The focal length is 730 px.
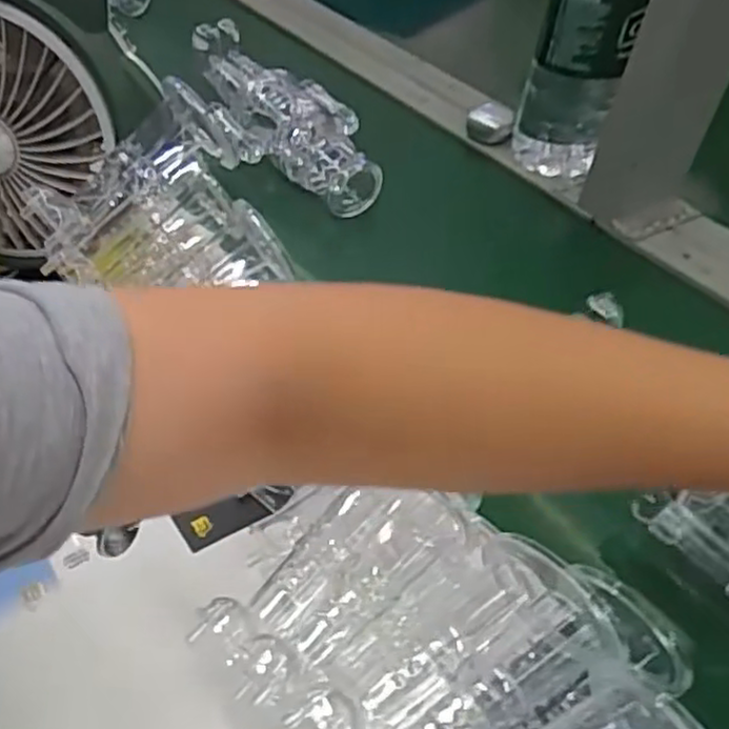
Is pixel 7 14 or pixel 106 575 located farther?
pixel 7 14

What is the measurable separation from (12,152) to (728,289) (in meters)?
0.555

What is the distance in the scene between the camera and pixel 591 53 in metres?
0.679

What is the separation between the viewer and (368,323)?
257mm

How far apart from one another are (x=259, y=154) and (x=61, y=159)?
0.247 metres

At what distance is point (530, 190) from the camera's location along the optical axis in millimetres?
771

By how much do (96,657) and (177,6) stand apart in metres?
1.162

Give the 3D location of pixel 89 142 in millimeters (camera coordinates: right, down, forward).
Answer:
(-202, -160, 516)

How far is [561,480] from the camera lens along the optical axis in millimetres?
303

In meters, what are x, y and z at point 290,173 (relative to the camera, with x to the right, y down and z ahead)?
(-0.079, -0.181, 0.720)

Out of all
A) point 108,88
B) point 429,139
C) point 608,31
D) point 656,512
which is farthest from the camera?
point 429,139

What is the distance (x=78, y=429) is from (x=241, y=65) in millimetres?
691

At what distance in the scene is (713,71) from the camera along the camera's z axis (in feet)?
2.229

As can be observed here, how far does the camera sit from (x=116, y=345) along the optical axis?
0.741 ft

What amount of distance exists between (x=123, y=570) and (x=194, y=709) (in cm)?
9.2

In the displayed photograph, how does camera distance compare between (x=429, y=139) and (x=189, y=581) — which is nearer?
(x=189, y=581)

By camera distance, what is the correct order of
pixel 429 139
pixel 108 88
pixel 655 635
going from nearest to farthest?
pixel 655 635 → pixel 108 88 → pixel 429 139

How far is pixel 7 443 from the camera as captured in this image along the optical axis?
0.662 feet

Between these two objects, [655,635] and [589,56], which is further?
[589,56]

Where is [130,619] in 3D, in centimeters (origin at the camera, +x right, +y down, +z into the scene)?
(-13.6, 14.7, 39.1)

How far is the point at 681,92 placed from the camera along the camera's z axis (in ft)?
2.281

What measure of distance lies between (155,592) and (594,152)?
0.570 m

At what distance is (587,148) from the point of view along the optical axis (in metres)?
0.746
